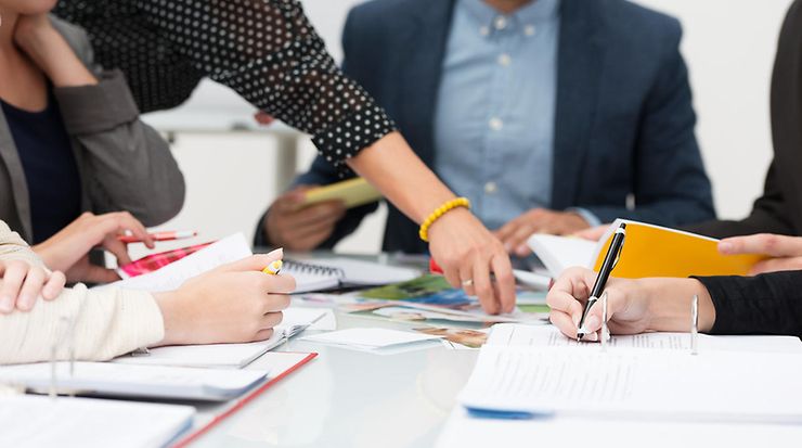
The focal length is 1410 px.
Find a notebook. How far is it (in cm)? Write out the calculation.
Location: (642, 254)
Edge pixels: (529, 245), (761, 258)
Span in pixels = √((761 - 529)² + (258 - 245)²) = 232 px
Actual span ≈ 26.7 cm
Depth = focal length · actual span / span in pixels = 1410 · 26.7 / 232 = 162.3 cm
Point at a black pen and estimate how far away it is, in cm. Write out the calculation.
Location: (604, 274)
Edge pixels: (577, 340), (625, 224)
Span in pixels = √((625 - 577)² + (340 - 224)²) = 126 px
Actual span ≈ 13.0 cm
Depth = focal length · actual span / span in pixels = 1410 · 13.0 / 126 = 145.5 cm
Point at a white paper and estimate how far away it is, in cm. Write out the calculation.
Location: (235, 350)
Edge pixels: (114, 361), (335, 320)
Span in pixels = √((335 - 114)² + (361 - 320)²) = 225 px
Actual span ≈ 22.4 cm
Depth = focal length · actual span / span in pixels = 1410 · 22.4 / 225 = 140.4 cm
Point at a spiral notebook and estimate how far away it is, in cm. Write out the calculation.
Location: (344, 273)
Edge pixels: (282, 272), (419, 273)
Span in pixels = √((419 - 282)² + (273 - 272)²) = 137 px
Actual span ≈ 18.6 cm
Depth = focal length · actual span / span in pixels = 1410 · 18.6 / 137 = 191.4 cm
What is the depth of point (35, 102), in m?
1.920
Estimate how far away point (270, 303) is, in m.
1.457
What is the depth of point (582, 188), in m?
2.406
